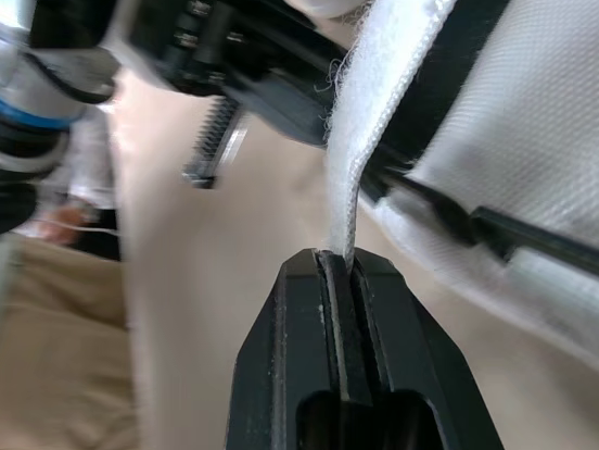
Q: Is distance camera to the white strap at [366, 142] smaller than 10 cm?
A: yep
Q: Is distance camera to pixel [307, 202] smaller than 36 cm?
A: yep
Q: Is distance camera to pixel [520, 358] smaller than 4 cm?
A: nope
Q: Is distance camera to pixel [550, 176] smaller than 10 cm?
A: yep
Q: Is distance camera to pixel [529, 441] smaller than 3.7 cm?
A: nope
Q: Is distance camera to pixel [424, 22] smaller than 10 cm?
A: yep
